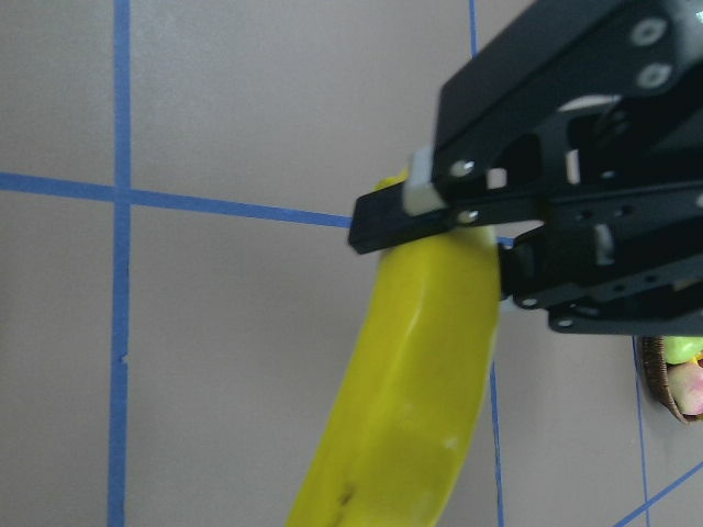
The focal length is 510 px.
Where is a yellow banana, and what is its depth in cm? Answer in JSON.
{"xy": [393, 445], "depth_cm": 15.9}
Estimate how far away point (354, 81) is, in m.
0.470
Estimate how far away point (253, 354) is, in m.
0.375
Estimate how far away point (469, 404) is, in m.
0.170
